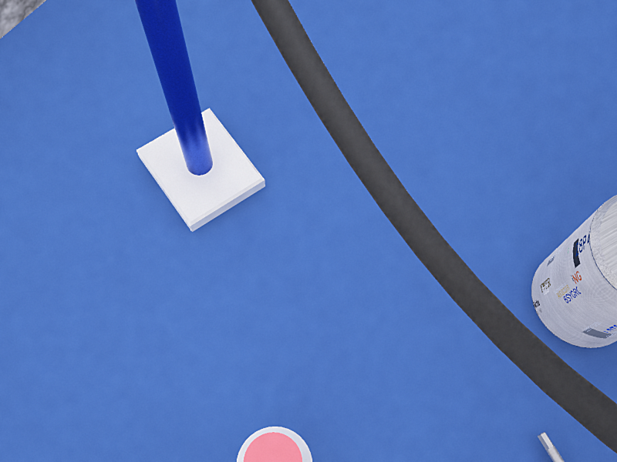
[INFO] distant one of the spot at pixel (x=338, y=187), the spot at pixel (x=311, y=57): the spot at pixel (x=338, y=187)
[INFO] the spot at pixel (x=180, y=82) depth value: 15 inches
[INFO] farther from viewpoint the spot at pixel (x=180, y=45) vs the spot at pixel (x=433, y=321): the spot at pixel (x=433, y=321)
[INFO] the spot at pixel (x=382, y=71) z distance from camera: 22 inches
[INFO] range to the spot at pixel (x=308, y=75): 8 inches
